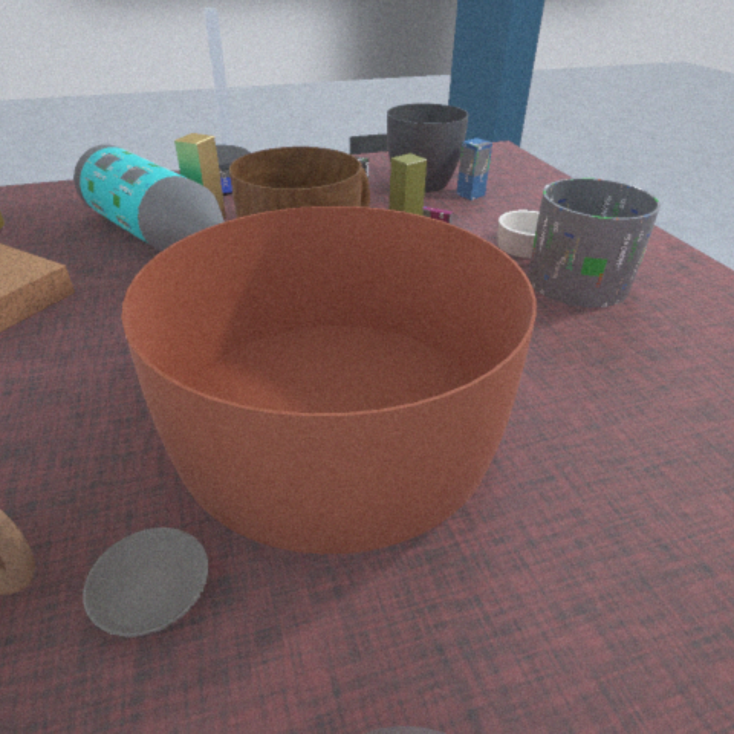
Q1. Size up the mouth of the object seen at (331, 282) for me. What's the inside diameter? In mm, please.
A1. 204

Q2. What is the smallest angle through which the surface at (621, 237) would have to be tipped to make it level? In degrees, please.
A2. 89

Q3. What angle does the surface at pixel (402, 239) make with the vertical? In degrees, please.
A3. 1

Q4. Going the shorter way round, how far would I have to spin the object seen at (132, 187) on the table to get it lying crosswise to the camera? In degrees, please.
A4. 44

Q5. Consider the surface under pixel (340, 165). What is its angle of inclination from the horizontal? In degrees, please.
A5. 89

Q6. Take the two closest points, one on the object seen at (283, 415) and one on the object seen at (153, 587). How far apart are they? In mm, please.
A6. 16

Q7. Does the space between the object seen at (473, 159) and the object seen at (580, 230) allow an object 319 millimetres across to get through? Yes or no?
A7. No.

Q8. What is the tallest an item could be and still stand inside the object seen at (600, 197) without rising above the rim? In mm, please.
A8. 67

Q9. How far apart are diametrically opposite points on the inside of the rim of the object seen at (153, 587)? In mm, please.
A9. 51

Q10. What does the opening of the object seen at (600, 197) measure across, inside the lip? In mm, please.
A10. 83

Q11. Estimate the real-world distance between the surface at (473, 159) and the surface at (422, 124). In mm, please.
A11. 67

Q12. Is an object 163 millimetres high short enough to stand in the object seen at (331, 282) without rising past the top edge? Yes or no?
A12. No.

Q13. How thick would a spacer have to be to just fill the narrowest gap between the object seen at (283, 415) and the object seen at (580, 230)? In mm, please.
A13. 124

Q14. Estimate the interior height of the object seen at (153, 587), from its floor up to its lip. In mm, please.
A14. 8

